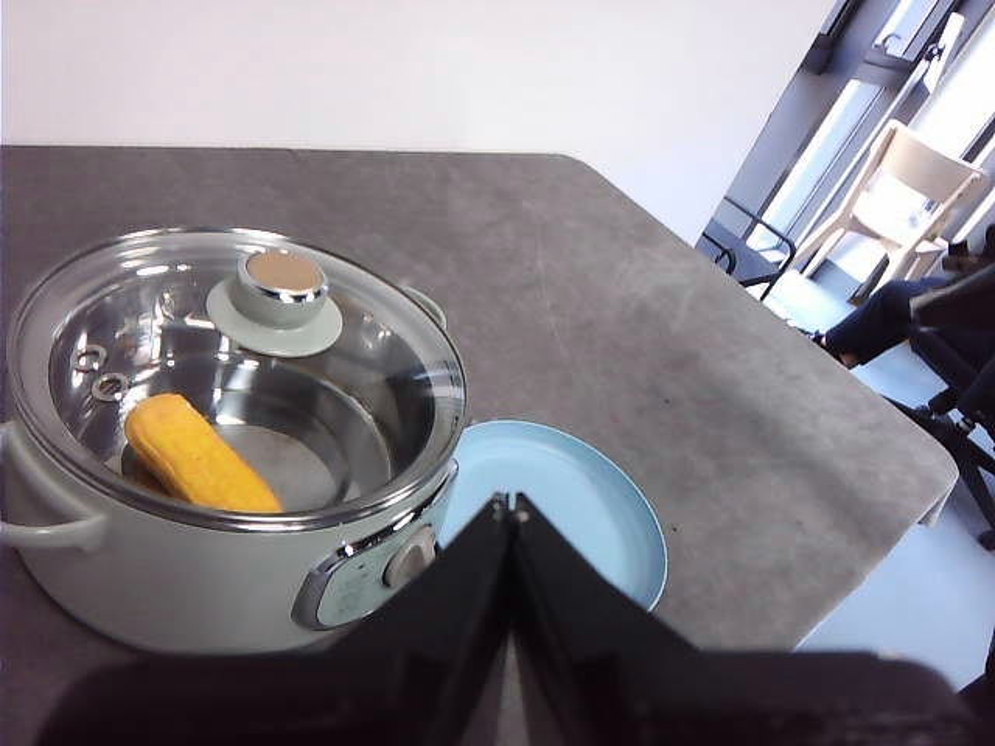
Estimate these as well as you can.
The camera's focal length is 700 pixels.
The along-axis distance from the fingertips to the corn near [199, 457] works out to 9 inches.
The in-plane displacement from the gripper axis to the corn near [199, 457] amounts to 7 inches to the left and 4 inches down.
